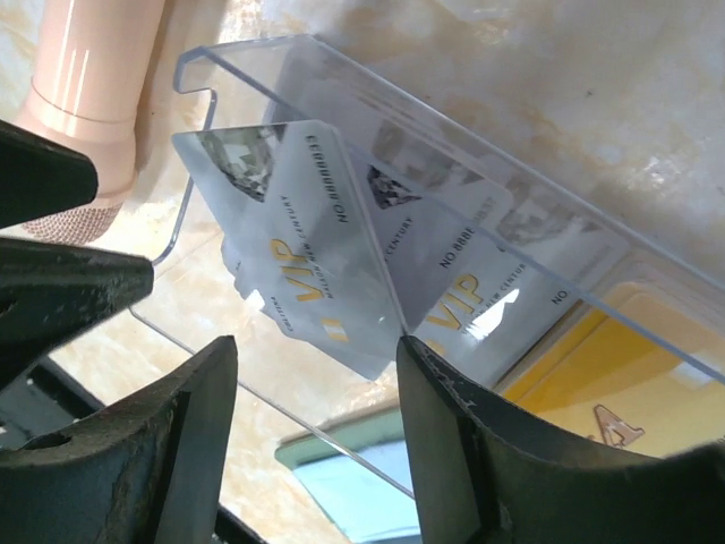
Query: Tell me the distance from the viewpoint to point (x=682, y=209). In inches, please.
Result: Approximately 6.0 in.
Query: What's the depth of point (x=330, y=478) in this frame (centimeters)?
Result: Approximately 26.3 cm.
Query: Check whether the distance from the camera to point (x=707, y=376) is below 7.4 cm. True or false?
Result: False.
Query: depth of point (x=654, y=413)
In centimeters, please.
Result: Approximately 14.6 cm.
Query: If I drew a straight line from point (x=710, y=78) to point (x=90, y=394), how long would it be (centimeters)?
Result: Approximately 35.6 cm.
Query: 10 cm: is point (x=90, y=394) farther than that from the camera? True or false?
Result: True.
